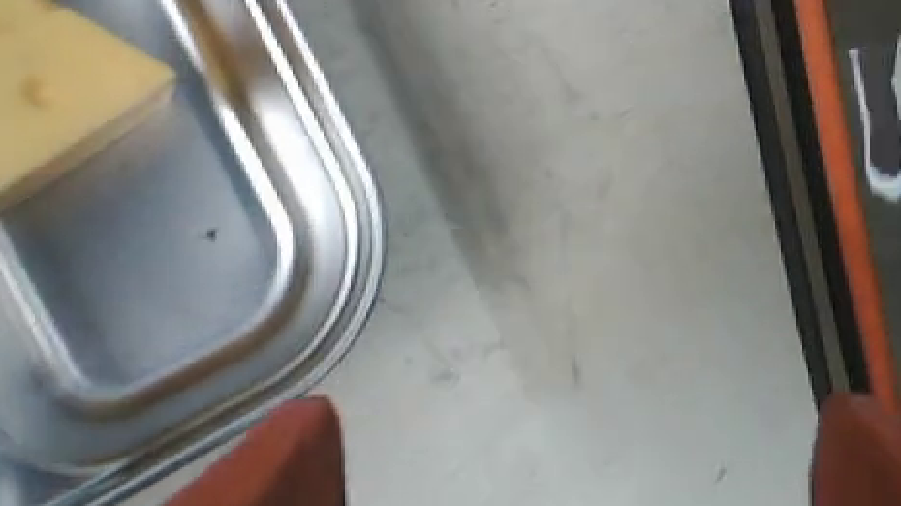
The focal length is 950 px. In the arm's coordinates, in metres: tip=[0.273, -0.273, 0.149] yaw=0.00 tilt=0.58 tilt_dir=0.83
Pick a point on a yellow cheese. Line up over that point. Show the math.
Yellow cheese: at (49, 86)
Where the gripper would land: (345, 360)
Error right in the picture ≈ -0.070 m
Error up in the picture ≈ 0.065 m
Picture right, in the arm's axes = (cos(yaw), sin(yaw)) = (cos(0.00), sin(0.00)) = (1.000, 0.000)
Picture up, in the arm's axes = (-sin(yaw), cos(yaw)) = (0.000, 1.000)
Move = error right × picture right + error up × picture up = -0.070 × (1.000, 0.000) + 0.065 × (0.000, 1.000) = (-0.070, 0.065) m
New position = tip + move = (0.273, -0.273) + (-0.070, 0.065) = (0.203, -0.208) m
Distance to move = √((-0.070)² + 0.065²) = 0.096 m
Lined up already (within 0.02 m)? 0.096 ≥ 0.02, so no
